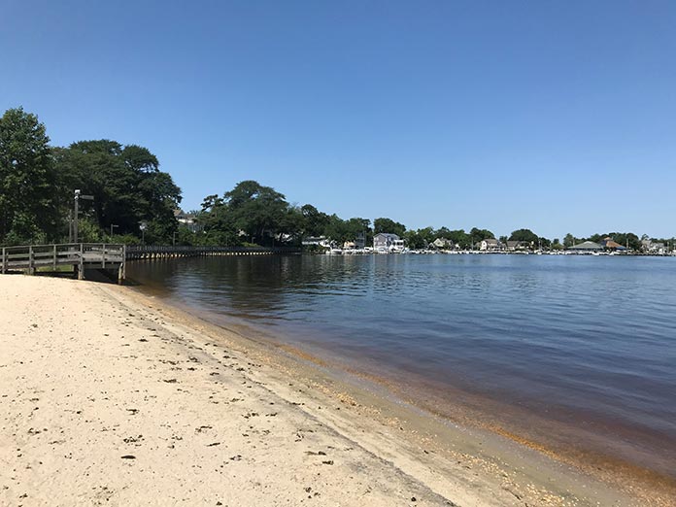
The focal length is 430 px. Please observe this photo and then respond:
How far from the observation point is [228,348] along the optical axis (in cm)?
1221

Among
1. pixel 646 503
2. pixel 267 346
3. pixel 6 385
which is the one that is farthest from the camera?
pixel 267 346

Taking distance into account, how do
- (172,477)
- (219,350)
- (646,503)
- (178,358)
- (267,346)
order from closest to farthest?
(172,477), (646,503), (178,358), (219,350), (267,346)

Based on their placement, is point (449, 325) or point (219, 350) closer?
point (219, 350)

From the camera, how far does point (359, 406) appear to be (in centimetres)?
804

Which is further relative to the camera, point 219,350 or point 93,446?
point 219,350

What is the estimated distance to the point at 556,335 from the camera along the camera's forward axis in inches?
662

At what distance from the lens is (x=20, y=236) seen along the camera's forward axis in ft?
121

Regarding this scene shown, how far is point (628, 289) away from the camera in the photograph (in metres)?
38.3

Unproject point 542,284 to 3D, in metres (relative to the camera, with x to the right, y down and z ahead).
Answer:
(20.40, 3.05, 43.38)

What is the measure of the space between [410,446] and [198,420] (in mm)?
3015

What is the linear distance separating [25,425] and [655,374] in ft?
45.3

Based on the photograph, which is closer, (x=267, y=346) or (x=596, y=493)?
(x=596, y=493)

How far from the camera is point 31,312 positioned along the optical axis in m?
13.0

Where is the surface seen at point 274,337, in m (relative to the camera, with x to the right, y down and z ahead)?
(-2.23, 2.94, 15.23)

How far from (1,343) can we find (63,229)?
46.5m

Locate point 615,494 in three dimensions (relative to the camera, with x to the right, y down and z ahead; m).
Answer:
(3.52, 3.06, 5.52)

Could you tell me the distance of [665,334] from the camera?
1747cm

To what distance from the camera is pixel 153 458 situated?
4.82m

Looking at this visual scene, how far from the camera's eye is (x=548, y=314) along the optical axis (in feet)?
74.2

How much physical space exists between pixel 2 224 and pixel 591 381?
1781 inches

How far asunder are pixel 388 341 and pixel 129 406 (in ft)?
32.7

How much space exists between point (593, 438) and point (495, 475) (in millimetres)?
2990
